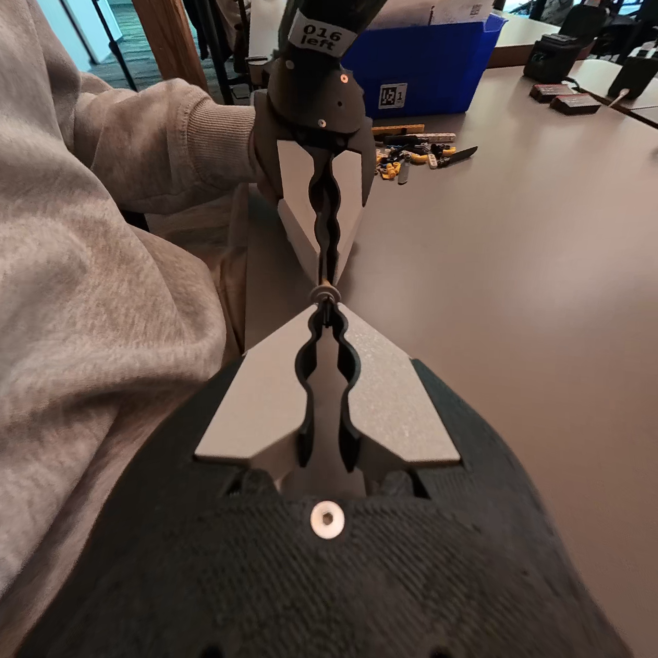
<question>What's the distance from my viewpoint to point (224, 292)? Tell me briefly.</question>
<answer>In camera coordinates, point (224, 292) has a depth of 0.252 m.</answer>
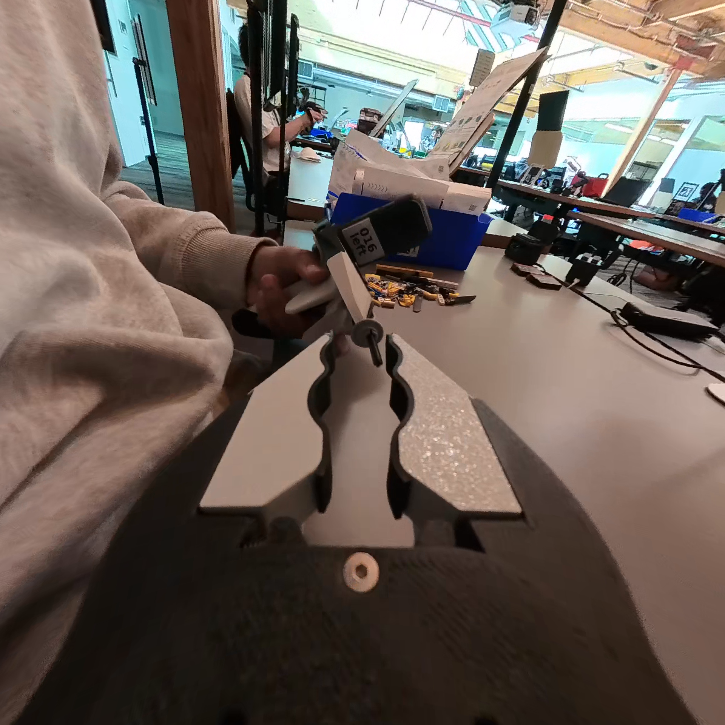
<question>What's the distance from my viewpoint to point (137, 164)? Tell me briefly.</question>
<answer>In camera coordinates, point (137, 164) has a depth of 4.384 m.</answer>
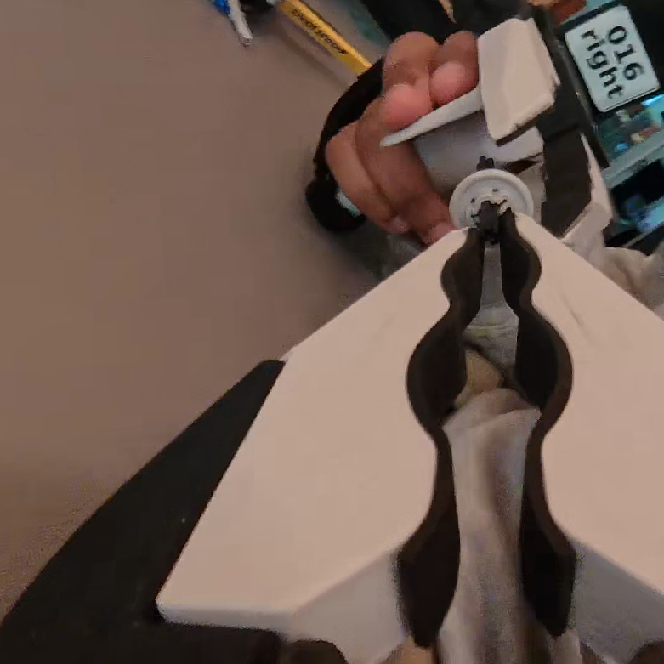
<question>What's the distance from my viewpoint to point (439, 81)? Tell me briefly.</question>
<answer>In camera coordinates, point (439, 81) has a depth of 0.220 m.</answer>
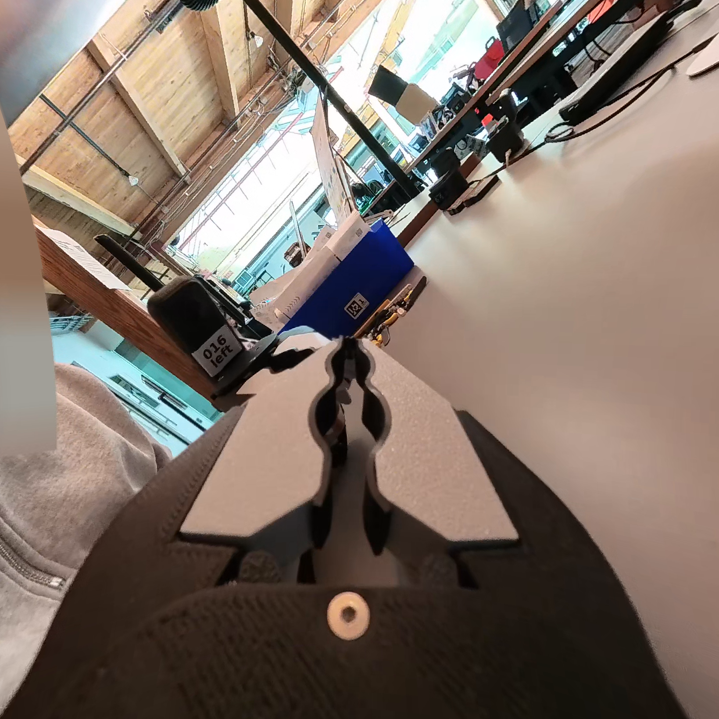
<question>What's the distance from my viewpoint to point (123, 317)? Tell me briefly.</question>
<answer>In camera coordinates, point (123, 317) has a depth of 1.802 m.</answer>
